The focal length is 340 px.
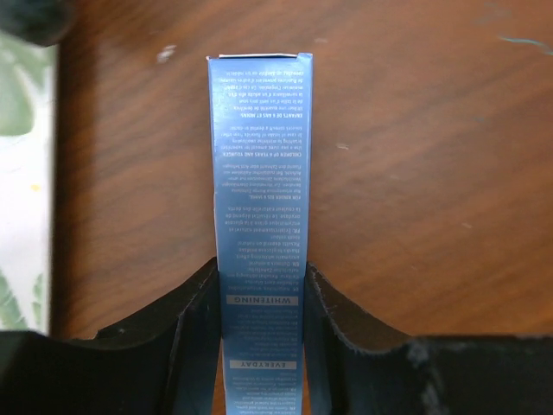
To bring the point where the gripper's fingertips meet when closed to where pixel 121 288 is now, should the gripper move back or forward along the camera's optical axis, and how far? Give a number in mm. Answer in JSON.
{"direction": "forward", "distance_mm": 28}

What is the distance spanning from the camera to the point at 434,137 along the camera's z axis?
0.526ft

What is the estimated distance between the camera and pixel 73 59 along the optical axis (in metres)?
0.144

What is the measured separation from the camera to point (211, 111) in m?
0.108

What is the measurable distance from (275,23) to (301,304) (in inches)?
4.62

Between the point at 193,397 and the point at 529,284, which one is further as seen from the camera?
the point at 529,284

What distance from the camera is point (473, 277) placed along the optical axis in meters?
0.183

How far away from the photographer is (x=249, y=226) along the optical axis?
0.389ft

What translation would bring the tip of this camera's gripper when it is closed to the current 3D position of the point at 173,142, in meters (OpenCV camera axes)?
(-0.042, -0.056, 0.008)

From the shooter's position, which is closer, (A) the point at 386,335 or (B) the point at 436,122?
(A) the point at 386,335

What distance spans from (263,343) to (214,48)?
12.5cm

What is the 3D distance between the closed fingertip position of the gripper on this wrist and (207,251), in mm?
38

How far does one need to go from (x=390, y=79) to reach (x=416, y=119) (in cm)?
2.3

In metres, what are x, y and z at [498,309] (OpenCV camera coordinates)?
(0.124, 0.056, 0.190)

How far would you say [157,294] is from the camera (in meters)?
0.178

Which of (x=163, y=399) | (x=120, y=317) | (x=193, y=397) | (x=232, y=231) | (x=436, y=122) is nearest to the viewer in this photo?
(x=163, y=399)

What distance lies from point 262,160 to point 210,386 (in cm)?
7.5

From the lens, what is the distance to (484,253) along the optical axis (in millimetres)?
179

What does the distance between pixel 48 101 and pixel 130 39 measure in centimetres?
4.4

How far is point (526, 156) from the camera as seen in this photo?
0.542 feet

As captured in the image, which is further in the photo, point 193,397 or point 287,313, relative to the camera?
point 287,313

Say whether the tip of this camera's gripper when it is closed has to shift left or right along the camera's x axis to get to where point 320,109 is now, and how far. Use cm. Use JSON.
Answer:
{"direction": "right", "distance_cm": 2.6}

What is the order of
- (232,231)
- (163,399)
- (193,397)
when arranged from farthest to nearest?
(232,231) → (193,397) → (163,399)

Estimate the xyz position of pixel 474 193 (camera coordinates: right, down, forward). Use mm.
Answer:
(98, -9, 169)

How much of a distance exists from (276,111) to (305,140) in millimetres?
13

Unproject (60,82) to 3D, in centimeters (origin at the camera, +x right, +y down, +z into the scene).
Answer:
(-9.8, -5.6, 14.6)

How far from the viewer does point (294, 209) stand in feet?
0.382
